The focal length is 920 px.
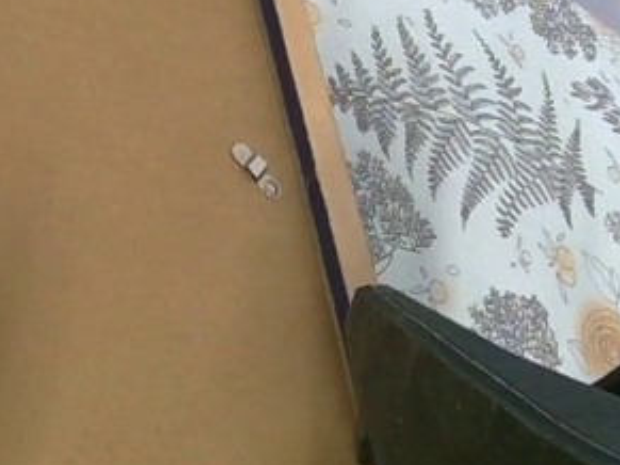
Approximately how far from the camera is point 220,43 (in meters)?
0.332

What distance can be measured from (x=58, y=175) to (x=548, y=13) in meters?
0.298

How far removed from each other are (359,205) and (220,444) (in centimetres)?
11.7

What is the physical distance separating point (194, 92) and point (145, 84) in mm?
20

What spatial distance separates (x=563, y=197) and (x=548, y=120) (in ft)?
0.123

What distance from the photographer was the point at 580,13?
0.500 meters

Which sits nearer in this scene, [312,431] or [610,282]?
[312,431]

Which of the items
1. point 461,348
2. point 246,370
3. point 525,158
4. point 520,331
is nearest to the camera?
point 461,348

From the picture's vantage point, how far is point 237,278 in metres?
0.306

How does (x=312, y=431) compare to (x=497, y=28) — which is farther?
(x=497, y=28)

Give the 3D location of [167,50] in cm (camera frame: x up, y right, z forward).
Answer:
(6.3, -5.0, 31.5)

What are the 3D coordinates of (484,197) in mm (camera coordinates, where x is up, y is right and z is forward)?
(15, 70, 408)

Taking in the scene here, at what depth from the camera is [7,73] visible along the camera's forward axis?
27.3cm

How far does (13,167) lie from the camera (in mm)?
264

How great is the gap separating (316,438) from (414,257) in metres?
0.093

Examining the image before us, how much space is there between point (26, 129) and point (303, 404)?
0.126 m

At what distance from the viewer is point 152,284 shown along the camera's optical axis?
11.17 inches

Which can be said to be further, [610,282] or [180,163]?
[610,282]

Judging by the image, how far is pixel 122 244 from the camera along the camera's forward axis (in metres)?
0.281

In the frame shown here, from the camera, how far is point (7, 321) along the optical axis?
0.249 metres

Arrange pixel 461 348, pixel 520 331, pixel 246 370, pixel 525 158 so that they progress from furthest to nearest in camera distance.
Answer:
1. pixel 525 158
2. pixel 520 331
3. pixel 246 370
4. pixel 461 348

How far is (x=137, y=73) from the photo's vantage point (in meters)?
0.304

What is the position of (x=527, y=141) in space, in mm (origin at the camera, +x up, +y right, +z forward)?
(41, 93, 439)
